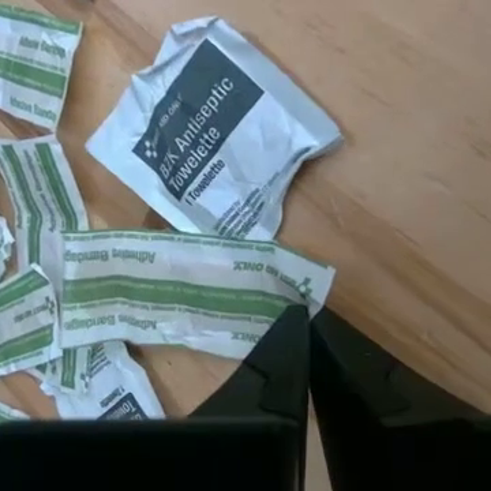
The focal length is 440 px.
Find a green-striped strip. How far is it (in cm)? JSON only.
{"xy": [173, 292], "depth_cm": 12.7}
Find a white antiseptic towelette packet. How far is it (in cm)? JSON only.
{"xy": [217, 126], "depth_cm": 11.2}
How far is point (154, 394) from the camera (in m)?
0.14
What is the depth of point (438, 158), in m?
0.09
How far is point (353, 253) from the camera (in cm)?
10.2
